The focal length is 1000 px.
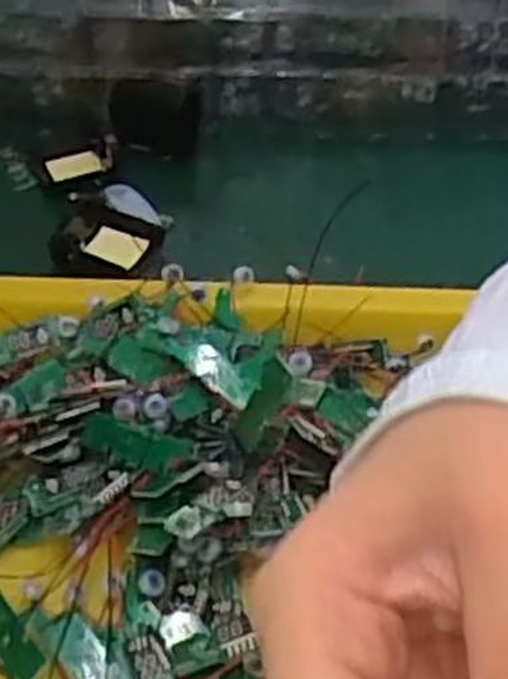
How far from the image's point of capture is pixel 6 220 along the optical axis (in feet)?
1.577

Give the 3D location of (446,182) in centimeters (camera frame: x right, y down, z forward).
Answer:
(9.9, -8.0, 50.3)

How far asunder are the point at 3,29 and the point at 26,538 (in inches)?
10.86

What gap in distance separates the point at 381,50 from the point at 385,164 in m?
0.060

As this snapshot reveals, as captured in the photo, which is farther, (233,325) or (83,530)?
(233,325)

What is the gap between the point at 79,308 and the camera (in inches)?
14.86

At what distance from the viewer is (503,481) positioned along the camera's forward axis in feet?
0.576

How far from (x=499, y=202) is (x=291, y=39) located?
0.448 feet

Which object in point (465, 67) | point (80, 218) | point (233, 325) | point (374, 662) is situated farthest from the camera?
point (465, 67)

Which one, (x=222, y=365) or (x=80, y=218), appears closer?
(x=222, y=365)

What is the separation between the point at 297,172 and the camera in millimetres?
514

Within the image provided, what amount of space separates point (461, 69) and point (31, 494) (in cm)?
32.1

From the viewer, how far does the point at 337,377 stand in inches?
14.75

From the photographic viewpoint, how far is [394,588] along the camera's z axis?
18.3cm

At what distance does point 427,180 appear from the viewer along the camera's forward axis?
504 mm

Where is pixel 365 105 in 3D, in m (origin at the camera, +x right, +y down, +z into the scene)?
(0.059, -0.125, 0.521)

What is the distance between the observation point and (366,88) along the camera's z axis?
0.519m

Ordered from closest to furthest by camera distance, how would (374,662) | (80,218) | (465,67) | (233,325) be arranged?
(374,662) → (233,325) → (80,218) → (465,67)

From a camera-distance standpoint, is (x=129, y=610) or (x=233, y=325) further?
(x=233, y=325)

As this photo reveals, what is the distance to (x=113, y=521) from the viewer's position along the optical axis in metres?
0.320

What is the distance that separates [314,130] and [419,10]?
0.270ft

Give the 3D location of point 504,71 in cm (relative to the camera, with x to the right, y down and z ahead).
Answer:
(13.1, -14.0, 50.8)

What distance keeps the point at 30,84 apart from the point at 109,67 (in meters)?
0.042
